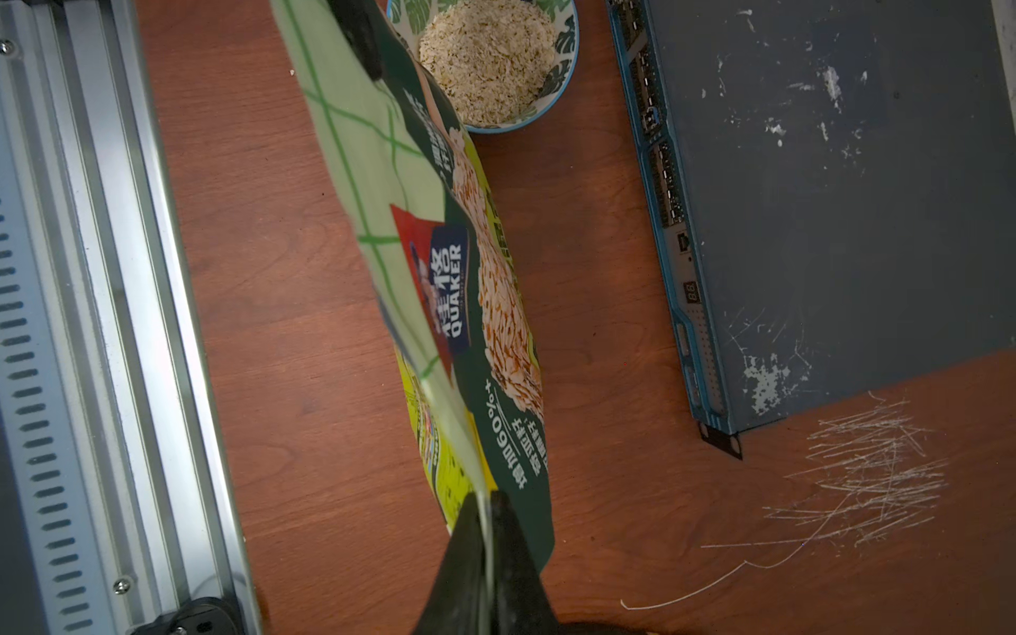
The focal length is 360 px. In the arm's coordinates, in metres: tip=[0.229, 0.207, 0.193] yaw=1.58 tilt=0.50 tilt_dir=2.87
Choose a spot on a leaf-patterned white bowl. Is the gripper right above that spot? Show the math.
Leaf-patterned white bowl: at (410, 25)
Going straight down, the gripper lands at: (457, 385)
Offset right in the picture ≈ -0.036 m
Offset up in the picture ≈ 0.241 m
Picture right, in the arm's axes = (cos(yaw), sin(yaw)) = (cos(1.58), sin(1.58)) = (-0.009, 1.000)
Picture up, in the arm's axes = (-sin(yaw), cos(yaw)) = (-1.000, -0.009)
Move = offset right × picture right + offset up × picture up = -0.036 × (-0.009, 1.000) + 0.241 × (-1.000, -0.009) = (-0.241, -0.038) m
Goal = tip + move = (0.229, 0.207) + (-0.241, -0.038) = (-0.012, 0.169) m
Length of the move = √((-0.241)² + (-0.038)²) = 0.244 m
Lined up (within 0.02 m)? 0.244 ≥ 0.02, so no
